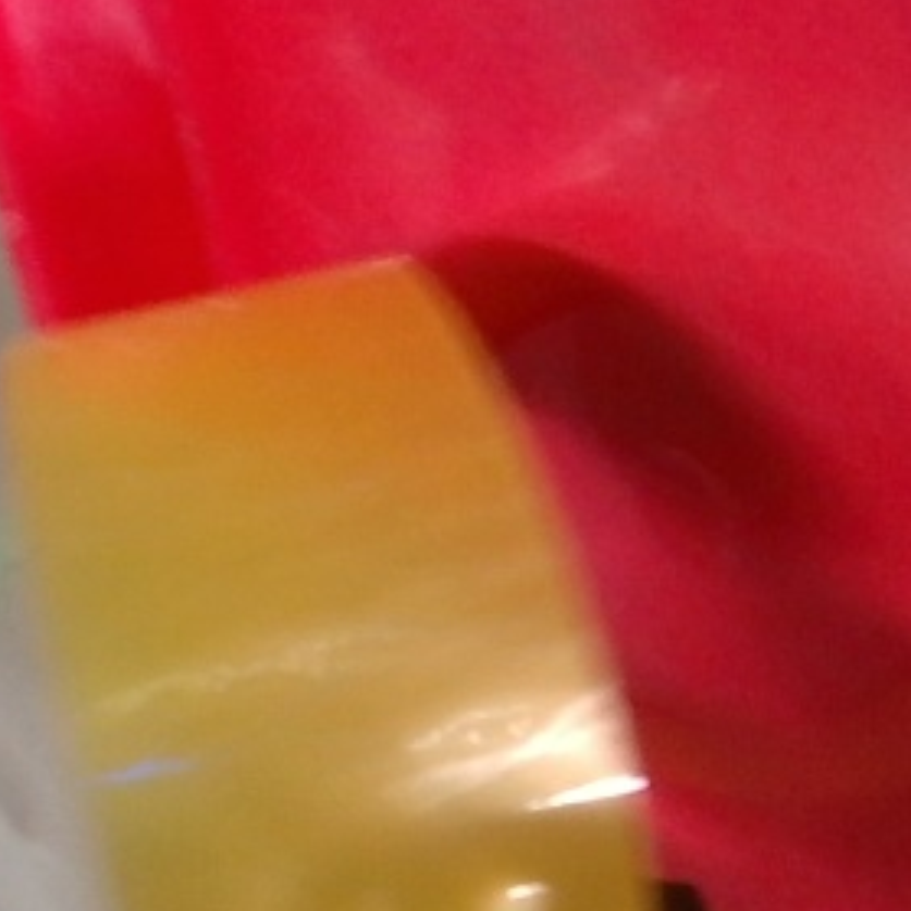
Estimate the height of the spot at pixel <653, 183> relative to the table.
About 0.0 cm
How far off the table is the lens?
About 10.4 cm
